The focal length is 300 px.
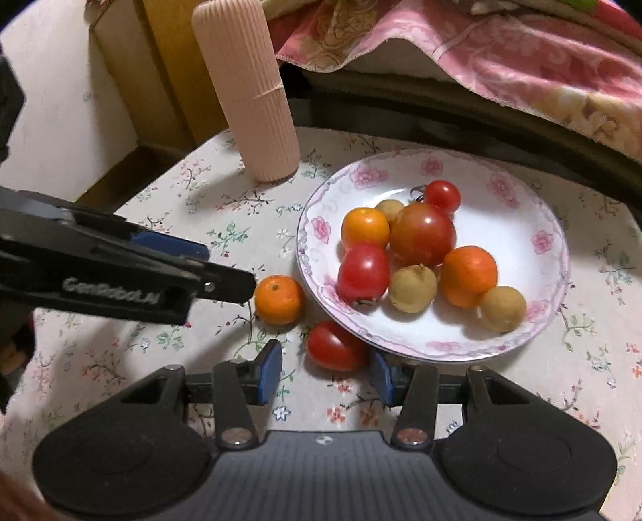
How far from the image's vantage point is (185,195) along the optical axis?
0.30 metres

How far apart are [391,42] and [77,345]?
1.279ft

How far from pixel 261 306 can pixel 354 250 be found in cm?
6.6

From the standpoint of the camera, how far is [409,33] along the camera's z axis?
149 mm

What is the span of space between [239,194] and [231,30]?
16.3cm

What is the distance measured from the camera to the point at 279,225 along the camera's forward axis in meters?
0.25

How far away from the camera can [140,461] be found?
4.1 centimetres

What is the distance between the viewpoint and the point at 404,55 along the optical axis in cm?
19.8

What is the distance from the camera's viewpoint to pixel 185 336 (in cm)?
19.8

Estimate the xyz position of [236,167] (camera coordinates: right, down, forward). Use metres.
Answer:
(-0.101, -0.128, 0.319)

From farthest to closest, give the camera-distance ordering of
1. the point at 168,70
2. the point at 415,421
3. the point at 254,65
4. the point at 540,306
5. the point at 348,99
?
1. the point at 168,70
2. the point at 348,99
3. the point at 254,65
4. the point at 540,306
5. the point at 415,421

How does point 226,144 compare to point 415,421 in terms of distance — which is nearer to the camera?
point 415,421

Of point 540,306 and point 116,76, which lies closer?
point 540,306

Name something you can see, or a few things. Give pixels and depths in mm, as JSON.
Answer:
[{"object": "white floral plate", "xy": [522, 192], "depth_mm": 185}, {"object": "loose red tomato", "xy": [335, 347], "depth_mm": 151}, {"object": "tall ribbed pink cylinder", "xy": [251, 92], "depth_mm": 205}, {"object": "wooden cabinet", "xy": [161, 80], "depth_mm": 484}]

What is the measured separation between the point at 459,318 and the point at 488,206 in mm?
104

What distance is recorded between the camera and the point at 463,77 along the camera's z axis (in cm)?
16.1

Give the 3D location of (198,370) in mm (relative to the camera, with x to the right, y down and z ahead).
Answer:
(-83, 61, 180)

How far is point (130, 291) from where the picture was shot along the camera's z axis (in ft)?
0.29
